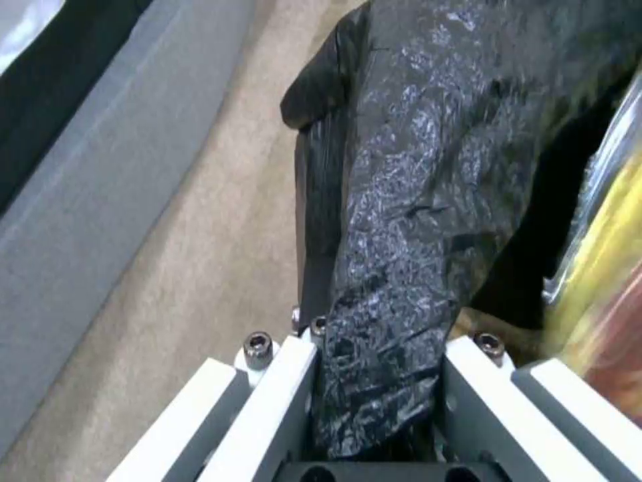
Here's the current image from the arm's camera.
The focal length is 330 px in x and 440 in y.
**Question:** i need the depth for the spot at <225, 124>
(in metres) Tell me briefly.
**Answer:** The spot at <225, 124> sits about 0.621m away.

**Question:** How far does the camera sit from the spot at <198, 173>, in metres? Tell me briefly.
**Answer:** Close to 0.575m.

**Question:** What is the distance between the camera and the spot at <239, 192>, in metres? Tell me briefly.
**Answer:** About 0.560m.

**Question:** What is the distance between the camera and the spot at <239, 146>, in metres? Tell me briefly.
**Answer:** The depth is 0.600m.

**Question:** distance camera the spot at <140, 341>
(in metres) Tell me briefly.
**Answer:** Close to 0.462m.

**Question:** At what distance from the camera does the spot at <40, 454> appear, in metres? Tell me briefly.
**Answer:** The spot at <40, 454> sits about 0.408m away.

